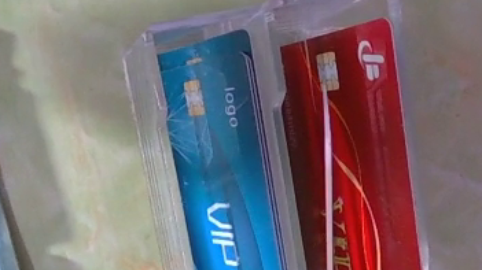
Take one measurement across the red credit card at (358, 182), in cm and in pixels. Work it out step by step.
True size ≈ 3.2 cm
Edge pixels: (295, 190), (410, 176)
Apparent size = √((410 - 295)² + (190 - 176)²) = 116 px
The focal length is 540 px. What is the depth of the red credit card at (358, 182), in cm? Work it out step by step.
Depth = focal length × true size / apparent size = 540 × 3.2 / 116 = 14.9 cm
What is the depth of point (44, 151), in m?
0.19
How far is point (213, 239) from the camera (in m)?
0.17
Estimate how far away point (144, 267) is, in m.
0.20
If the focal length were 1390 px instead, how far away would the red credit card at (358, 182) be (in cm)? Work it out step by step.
Depth = focal length × true size / apparent size = 1390 × 3.2 / 116 = 38.3 cm
